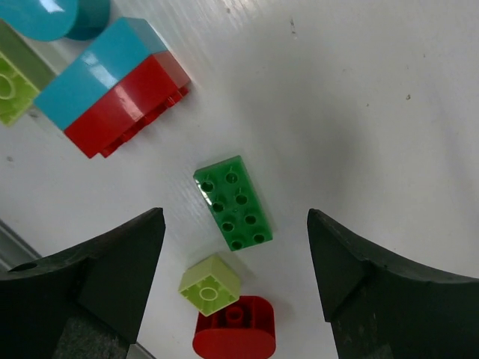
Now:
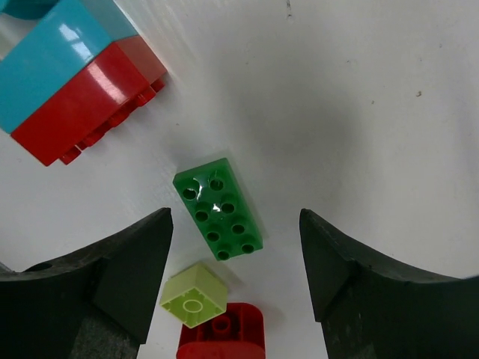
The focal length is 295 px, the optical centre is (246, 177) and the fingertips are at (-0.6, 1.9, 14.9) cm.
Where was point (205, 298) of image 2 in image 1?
[220, 286]
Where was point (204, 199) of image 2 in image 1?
[220, 191]
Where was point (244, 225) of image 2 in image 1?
[256, 216]
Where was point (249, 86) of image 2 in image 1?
[259, 92]
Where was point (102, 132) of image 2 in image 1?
[137, 129]
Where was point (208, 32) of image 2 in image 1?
[225, 48]
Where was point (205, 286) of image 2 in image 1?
[220, 275]
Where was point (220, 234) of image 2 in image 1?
[234, 224]
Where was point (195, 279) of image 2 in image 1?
[211, 267]
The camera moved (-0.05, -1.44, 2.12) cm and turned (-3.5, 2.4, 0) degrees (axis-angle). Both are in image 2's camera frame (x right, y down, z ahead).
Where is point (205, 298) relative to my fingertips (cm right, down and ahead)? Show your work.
Same point in image 1: (220, 286)
Lens distortion: small
Without the rotation = (220, 286) rotated by (3.5, -2.4, 0) degrees = (208, 266)
Disparity in y = 266 - 298 = -32 px
Pixels from centre = 266 - 177 = 89 px
Depth = (focal length * move down - pixels from centre * move ahead) / disparity = (295 * (-1.44) - 89 * 2.12) / (-32) = (-424.8 - 188.68) / (-32) = -613.48 / (-32) = 19.2 cm
Right of the camera = (x - centre x) * depth / focal length = (205 - 246) * 19.2 / 295 = -2.7 cm
Down from the camera = (y - centre y) * depth / focal length = (298 - 177) * 19.2 / 295 = 7.9 cm
From the fingertips = (right, down, depth) - fingertips = (-2.7, 7.9, 19.2) - (-0.6, 1.9, 14.9) = (-2.1, 6.0, 4.3) cm
Between the fingers? no
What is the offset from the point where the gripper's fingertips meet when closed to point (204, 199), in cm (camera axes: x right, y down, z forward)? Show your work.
Same point in image 1: (220, 191)
Lens distortion: small
Without the rotation = (220, 191) rotated by (3.5, -2.4, 0) degrees = (208, 173)
Disparity in y = 173 - 199 = -26 px
Pixels from centre = 173 - 177 = -4 px
Depth = (focal length * move down - pixels from centre * move ahead) / disparity = (295 * (-1.44) - (-4) * 2.12) / (-26) = (-424.8 - (-8.48)) / (-26) = -416.32 / (-26) = 16.0 cm
Right of the camera = (x - centre x) * depth / focal length = (204 - 246) * 16.0 / 295 = -2.3 cm
Down from the camera = (y - centre y) * depth / focal length = (199 - 177) * 16.0 / 295 = 1.2 cm
From the fingertips = (right, down, depth) - fingertips = (-2.3, 1.2, 16.0) - (-0.6, 1.9, 14.9) = (-1.7, -0.7, 1.1) cm
Between the fingers? maybe
